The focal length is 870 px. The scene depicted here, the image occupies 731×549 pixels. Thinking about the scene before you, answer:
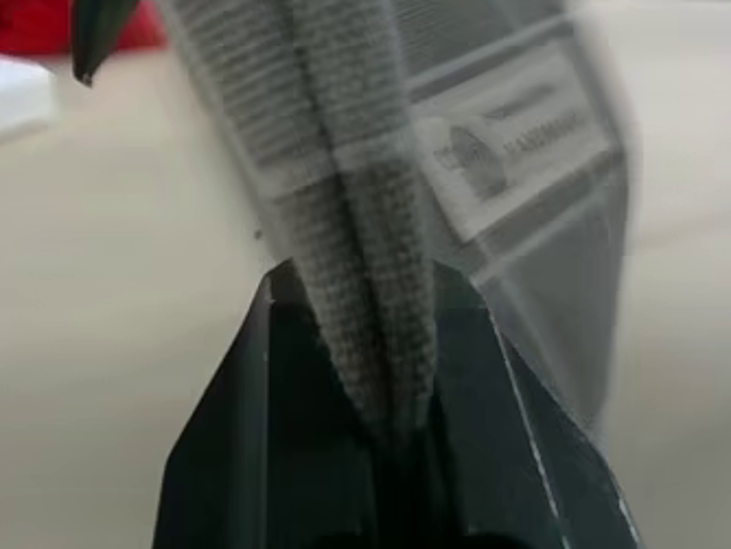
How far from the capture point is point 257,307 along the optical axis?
7.4cm

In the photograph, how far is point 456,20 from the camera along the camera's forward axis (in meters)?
0.146

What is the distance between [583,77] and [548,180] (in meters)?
0.028

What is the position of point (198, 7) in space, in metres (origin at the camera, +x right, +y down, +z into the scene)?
(-0.012, -0.020, 0.062)

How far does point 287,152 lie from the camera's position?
62 mm

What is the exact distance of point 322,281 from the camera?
0.205 feet

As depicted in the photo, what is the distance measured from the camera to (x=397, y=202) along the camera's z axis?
0.062m

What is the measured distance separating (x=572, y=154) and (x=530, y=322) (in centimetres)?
3.5

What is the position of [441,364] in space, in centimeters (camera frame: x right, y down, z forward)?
(0.6, 0.7, 6.8)

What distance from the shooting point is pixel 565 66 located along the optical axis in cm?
16.2

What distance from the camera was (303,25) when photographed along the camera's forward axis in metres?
0.061

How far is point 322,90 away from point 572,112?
0.355 feet

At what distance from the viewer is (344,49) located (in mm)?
61

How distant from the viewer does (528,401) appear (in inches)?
2.61

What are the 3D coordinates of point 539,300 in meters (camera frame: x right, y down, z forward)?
(0.028, 0.004, 0.143)
